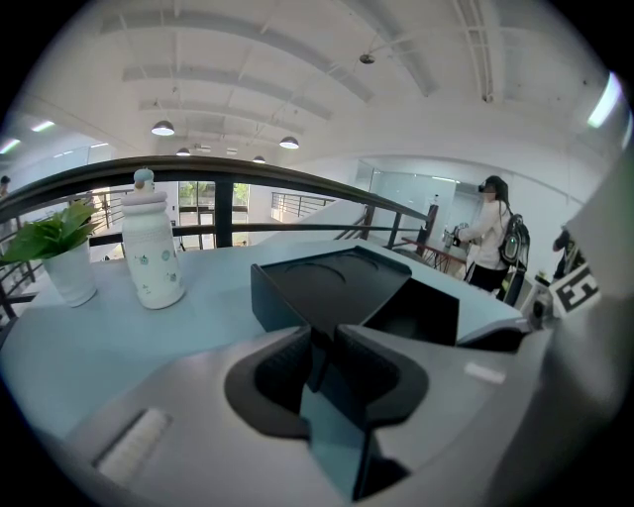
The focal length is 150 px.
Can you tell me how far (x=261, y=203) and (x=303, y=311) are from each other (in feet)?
27.39

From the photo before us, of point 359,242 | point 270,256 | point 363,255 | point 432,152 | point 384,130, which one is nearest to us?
point 363,255

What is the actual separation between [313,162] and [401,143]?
3.12 metres

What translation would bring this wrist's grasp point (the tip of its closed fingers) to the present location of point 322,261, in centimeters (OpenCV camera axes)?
(-0.7, -3.9, 14.8)

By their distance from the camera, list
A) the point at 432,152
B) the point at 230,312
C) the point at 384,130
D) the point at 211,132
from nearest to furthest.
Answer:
the point at 230,312 < the point at 432,152 < the point at 384,130 < the point at 211,132

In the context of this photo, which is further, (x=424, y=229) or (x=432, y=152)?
(x=432, y=152)

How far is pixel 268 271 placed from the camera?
0.641 feet

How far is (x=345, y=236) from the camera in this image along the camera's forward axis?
3.24m

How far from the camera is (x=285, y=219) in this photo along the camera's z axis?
658.0 centimetres

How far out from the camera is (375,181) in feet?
16.18

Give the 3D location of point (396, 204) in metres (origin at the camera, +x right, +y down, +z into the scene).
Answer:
(0.645, -0.425, 1.178)

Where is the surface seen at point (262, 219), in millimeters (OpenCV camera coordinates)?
(-3199, -1835, 7560)

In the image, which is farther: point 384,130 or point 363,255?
point 384,130

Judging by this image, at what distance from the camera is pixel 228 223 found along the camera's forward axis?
0.48m

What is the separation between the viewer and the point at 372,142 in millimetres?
3007

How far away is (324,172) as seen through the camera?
4.45 meters

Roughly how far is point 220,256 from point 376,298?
39.1 centimetres

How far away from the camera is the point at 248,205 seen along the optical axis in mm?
7139

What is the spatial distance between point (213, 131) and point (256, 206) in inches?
157.79

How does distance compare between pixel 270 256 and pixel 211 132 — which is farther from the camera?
pixel 211 132

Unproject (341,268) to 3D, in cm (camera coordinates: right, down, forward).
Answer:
(3.2, 2.5, 24.4)

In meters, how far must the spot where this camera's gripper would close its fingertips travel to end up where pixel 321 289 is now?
0.07

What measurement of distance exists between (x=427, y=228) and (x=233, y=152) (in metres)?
7.21

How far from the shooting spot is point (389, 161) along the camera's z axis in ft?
12.49

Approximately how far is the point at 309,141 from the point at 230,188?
5.77 m

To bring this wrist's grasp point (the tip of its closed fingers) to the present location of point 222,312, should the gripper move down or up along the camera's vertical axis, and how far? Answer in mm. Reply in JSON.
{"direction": "down", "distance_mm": 38}

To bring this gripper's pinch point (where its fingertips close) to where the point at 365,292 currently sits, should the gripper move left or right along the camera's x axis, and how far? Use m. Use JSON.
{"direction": "right", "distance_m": 0.048}
